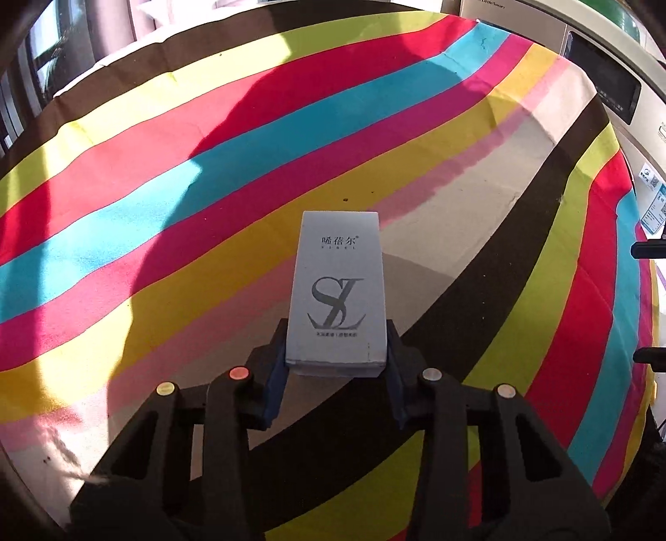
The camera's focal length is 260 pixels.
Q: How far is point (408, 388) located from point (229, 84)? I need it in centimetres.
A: Looks like 26.5 cm.
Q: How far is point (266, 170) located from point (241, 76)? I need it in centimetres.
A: Looks like 11.4 cm.
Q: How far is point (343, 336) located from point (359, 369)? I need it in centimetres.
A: Looks like 1.5 cm.
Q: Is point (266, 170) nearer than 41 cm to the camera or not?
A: Yes.
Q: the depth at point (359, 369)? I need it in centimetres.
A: Somewhere near 9.5 cm.
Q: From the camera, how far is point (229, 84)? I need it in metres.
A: It's roughly 0.184 m from the lens.
